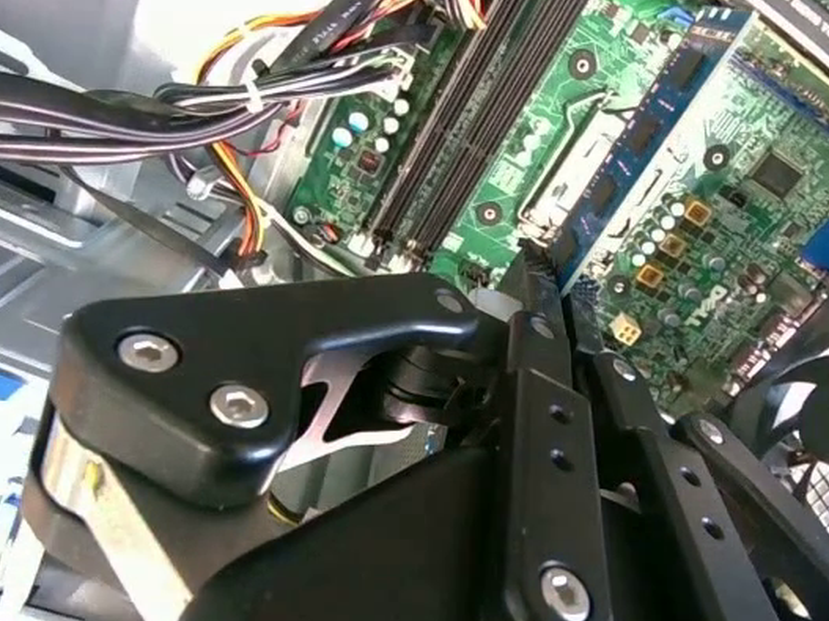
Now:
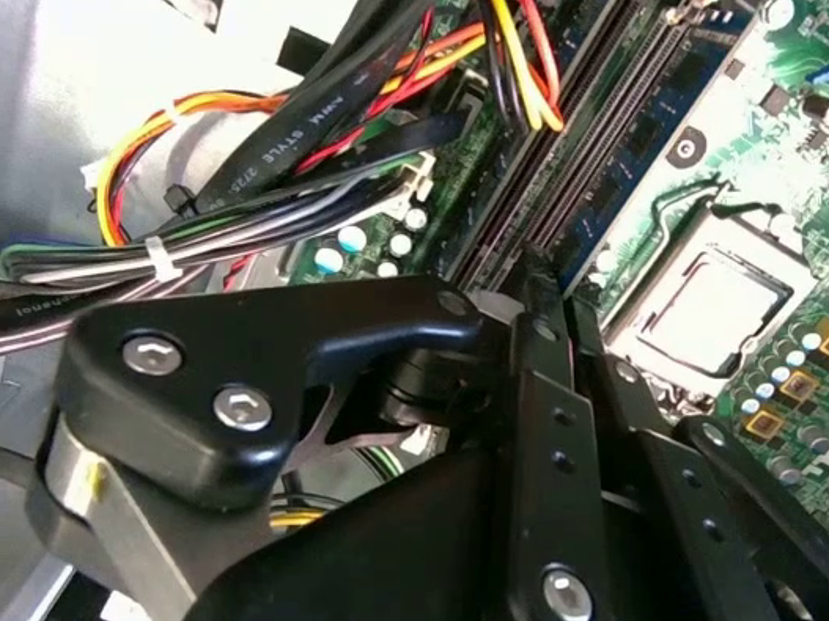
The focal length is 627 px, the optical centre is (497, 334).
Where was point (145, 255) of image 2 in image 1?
[244, 90]
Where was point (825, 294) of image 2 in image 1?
[687, 177]
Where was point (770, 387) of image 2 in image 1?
[651, 245]
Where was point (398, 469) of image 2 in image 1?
hidden
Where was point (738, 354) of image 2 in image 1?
[628, 219]
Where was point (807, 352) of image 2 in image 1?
[676, 218]
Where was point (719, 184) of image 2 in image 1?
[606, 91]
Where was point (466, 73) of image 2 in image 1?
[435, 8]
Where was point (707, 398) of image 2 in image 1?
[609, 254]
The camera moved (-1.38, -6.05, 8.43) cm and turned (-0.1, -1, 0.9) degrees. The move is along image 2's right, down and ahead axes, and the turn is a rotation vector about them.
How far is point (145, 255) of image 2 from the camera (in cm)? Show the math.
In image 1: (244, 90)
Lens distortion: small
With the camera's turn undone = (244, 90) rotated by (0.1, 1, -0.9) degrees = (253, 94)
Shift in y = 94 − 255 = -161 px
Pixels from centre = 94 − 334 = -240 px
Depth = (focal length × move down − pixels from centre × move ahead) / shift = (627 × (-6.05) − (-240) × 8.43) / (-161) = (-3793.35 − (-2023.2)) / (-161) = -1770.15 / (-161) = 11.0 cm
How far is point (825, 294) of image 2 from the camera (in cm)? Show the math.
In image 1: (687, 177)
Lens distortion: small
With the camera's turn undone = (687, 177) rotated by (0.1, 1, -0.9) degrees = (697, 172)
Shift in x = 697 − 825 = -128 px
Pixels from centre = 697 − 497 = 200 px
Depth = (focal length × move right − pixels from centre × move ahead) / shift = (627 × (-1.38) − 200 × 8.43) / (-128) = (-865.26 − 1686) / (-128) = -2551.26 / (-128) = 19.9 cm
